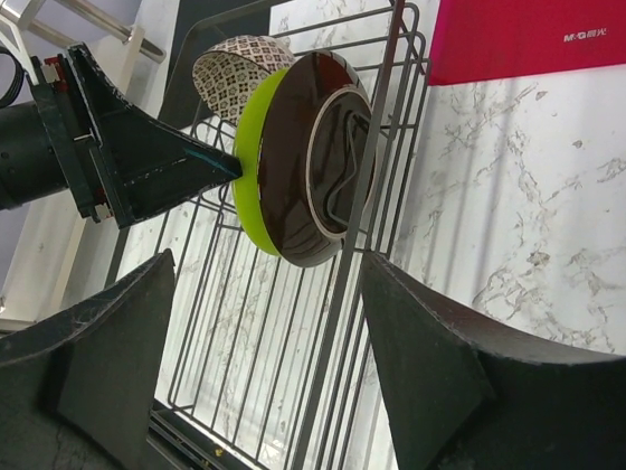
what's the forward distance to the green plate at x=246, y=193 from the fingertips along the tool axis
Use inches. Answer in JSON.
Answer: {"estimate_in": 4.6}
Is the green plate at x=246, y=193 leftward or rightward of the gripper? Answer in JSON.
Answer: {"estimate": "left"}
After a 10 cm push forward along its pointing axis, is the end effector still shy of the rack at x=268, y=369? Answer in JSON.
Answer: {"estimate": false}
